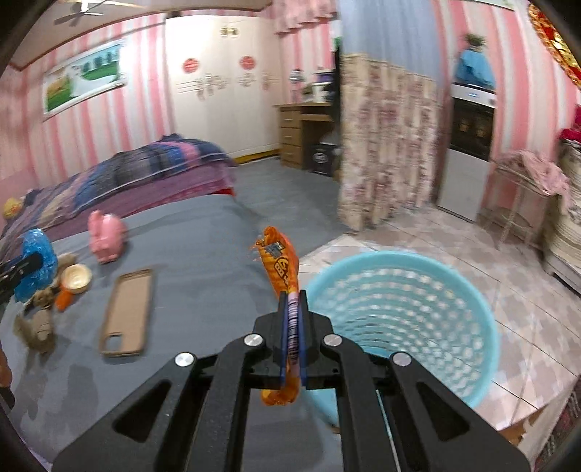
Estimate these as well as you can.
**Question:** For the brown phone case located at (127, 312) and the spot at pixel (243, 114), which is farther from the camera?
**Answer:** spot at pixel (243, 114)

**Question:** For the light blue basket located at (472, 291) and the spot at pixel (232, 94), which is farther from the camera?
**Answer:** spot at pixel (232, 94)

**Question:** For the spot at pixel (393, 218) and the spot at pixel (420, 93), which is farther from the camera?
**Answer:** spot at pixel (393, 218)

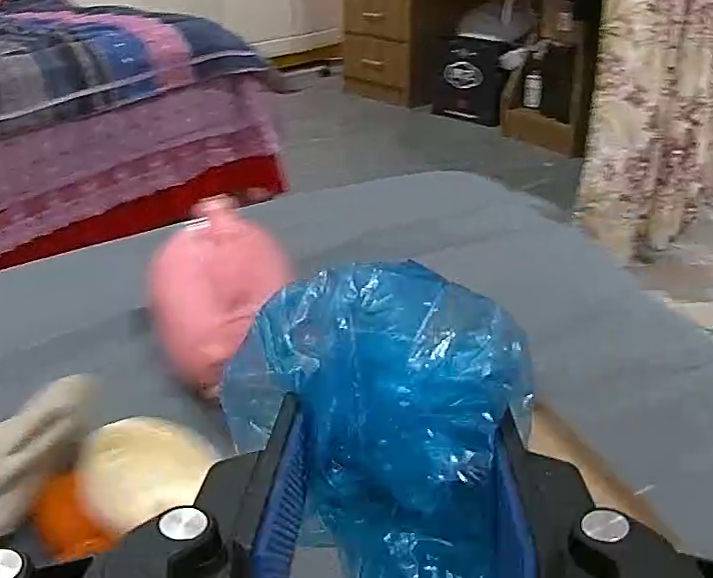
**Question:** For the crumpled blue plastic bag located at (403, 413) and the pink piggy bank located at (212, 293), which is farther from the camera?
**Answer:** pink piggy bank

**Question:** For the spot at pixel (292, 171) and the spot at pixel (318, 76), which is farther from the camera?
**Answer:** spot at pixel (318, 76)

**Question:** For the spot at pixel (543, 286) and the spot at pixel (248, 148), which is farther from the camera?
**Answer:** spot at pixel (248, 148)

